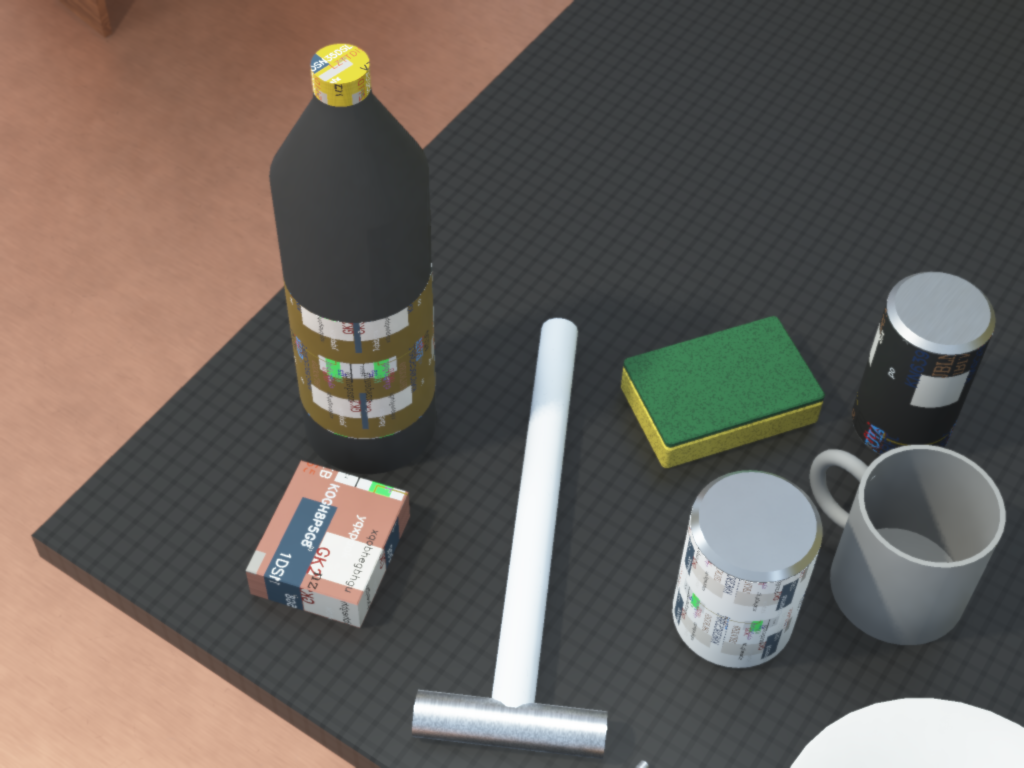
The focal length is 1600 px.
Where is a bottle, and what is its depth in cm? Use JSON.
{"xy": [357, 271], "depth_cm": 88.2}
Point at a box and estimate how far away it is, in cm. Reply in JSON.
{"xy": [329, 544], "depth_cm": 97.3}
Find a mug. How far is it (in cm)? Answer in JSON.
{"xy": [920, 523], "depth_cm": 100.8}
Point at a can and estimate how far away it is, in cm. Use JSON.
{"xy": [745, 567], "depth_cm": 87.6}
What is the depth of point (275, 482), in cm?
103.5
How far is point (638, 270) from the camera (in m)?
1.15
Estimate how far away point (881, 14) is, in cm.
132.9
